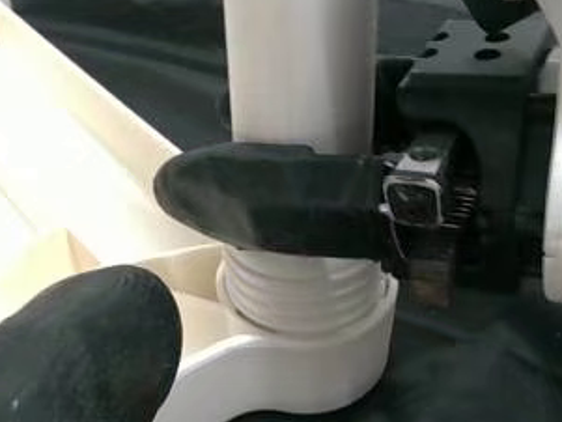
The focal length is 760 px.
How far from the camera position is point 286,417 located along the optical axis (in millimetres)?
206

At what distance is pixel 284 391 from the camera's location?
0.663ft

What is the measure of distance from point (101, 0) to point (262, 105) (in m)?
0.283

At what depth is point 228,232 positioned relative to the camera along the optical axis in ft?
0.591

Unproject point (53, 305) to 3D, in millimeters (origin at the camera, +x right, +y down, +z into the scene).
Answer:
(-24, 10, 82)

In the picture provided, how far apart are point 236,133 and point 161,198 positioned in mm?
26

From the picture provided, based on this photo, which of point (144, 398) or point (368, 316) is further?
point (368, 316)

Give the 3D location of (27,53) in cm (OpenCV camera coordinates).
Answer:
(-10.9, -6.8, 33.9)

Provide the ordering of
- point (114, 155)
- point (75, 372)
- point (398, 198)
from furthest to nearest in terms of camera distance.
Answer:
point (114, 155), point (398, 198), point (75, 372)

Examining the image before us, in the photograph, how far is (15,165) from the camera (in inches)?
11.53

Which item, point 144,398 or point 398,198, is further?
point 398,198

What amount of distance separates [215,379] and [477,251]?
74 mm

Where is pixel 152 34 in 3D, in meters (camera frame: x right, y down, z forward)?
(-0.067, -0.091, 0.407)

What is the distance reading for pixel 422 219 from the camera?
150mm

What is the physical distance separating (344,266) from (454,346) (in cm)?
5.7

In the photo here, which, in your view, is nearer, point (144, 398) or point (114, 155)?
point (144, 398)

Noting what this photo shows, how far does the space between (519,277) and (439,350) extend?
0.067 meters

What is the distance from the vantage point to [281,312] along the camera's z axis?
7.58 inches

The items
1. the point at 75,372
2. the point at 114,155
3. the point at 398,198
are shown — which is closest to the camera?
the point at 75,372

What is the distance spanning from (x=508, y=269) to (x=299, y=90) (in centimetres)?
5.9

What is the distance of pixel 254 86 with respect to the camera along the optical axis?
0.171 m

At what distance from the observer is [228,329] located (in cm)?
21.0

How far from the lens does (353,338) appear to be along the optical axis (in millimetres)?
196
